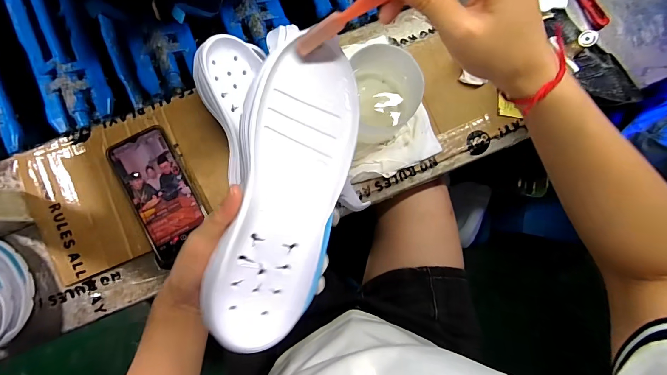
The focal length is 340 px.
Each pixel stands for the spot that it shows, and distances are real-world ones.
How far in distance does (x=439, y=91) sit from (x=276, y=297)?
13.84 inches

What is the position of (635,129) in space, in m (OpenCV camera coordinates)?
(0.618, -0.119, 0.690)

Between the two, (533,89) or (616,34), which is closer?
(533,89)

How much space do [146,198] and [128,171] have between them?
4.2cm

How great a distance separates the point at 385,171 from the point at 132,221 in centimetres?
33.2

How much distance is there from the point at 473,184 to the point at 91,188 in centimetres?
91.9

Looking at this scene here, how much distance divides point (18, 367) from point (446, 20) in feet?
4.976

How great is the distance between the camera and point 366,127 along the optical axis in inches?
17.17

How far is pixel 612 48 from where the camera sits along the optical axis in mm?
503

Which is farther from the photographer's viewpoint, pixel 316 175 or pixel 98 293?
pixel 98 293

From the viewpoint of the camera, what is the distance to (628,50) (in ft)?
1.665

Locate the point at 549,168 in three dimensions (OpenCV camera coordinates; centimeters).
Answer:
(18.2, -1.6, 28.4)

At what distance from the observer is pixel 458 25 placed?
204 mm

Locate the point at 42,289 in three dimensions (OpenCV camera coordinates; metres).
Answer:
(-0.367, 0.128, 0.425)

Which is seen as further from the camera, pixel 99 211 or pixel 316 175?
pixel 99 211

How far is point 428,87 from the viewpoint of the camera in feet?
1.541

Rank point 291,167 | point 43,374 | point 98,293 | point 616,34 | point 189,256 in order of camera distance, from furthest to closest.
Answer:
point 43,374 > point 616,34 > point 98,293 > point 291,167 > point 189,256

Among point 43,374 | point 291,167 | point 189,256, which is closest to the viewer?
point 189,256

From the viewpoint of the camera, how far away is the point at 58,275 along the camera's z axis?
0.421 meters

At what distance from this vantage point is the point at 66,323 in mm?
421

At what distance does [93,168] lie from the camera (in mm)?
433

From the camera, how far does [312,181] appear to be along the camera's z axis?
0.919 ft

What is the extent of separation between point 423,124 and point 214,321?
350 mm
